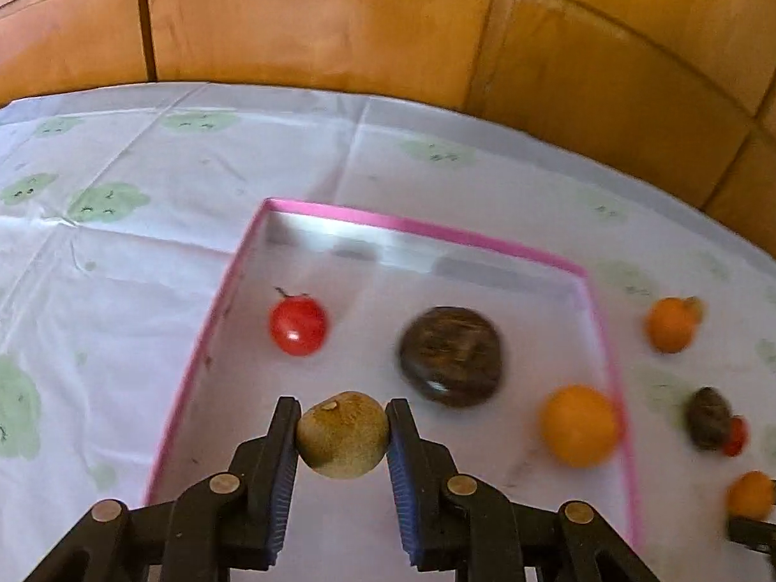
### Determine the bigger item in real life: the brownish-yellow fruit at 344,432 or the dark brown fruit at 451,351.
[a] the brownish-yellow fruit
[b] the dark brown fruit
b

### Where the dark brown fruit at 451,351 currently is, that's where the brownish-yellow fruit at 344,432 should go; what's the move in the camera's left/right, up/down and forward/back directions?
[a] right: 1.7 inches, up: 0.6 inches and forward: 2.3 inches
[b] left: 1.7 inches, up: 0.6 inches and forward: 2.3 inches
a

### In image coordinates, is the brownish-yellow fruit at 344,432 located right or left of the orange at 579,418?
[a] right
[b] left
b

